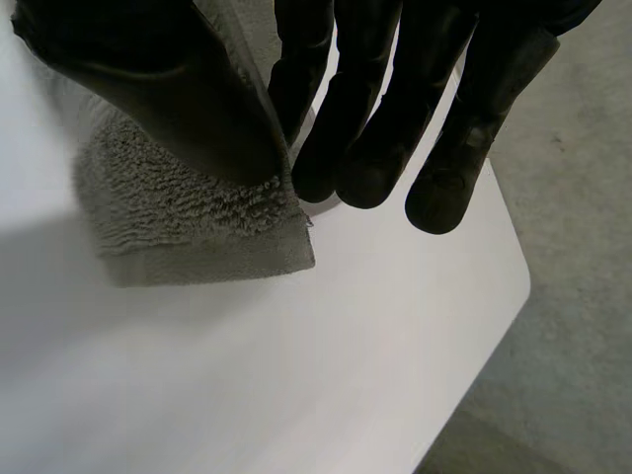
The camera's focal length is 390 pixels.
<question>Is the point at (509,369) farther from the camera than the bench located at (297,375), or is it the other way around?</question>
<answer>point at (509,369)</answer>
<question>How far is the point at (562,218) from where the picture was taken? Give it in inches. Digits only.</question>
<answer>25.4</answer>
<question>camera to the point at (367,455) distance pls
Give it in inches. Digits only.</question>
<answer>14.6</answer>
